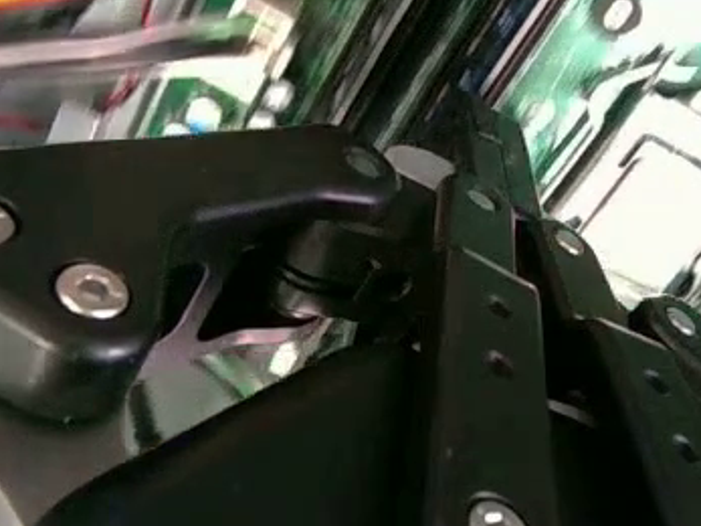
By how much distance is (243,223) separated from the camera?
10.0 centimetres

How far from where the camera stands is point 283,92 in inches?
6.86

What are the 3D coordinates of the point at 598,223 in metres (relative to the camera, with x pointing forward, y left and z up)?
(0.193, -0.061, 0.010)

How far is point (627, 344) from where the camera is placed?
0.100m

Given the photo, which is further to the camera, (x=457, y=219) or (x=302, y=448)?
(x=457, y=219)

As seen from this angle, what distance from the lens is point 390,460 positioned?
0.079 metres

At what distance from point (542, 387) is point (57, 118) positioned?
0.156m

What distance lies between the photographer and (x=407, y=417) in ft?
0.272

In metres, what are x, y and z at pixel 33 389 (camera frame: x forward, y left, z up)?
(0.073, 0.028, -0.011)

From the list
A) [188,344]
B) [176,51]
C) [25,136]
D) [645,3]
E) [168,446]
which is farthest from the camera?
[25,136]

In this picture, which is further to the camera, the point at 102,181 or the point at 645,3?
the point at 645,3

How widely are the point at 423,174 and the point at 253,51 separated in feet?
0.150

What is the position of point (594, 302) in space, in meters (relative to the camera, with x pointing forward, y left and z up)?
(0.117, -0.036, -0.006)

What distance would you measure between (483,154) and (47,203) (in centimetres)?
8.7

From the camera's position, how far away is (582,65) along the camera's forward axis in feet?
0.576

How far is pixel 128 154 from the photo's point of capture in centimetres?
9.7

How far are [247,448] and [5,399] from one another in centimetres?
2.2

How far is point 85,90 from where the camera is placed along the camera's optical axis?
202mm

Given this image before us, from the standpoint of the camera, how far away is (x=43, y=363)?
0.071 metres

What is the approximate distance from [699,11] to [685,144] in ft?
0.101

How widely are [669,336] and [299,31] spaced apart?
0.102m

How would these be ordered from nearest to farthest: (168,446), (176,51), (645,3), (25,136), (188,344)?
(168,446), (188,344), (176,51), (645,3), (25,136)
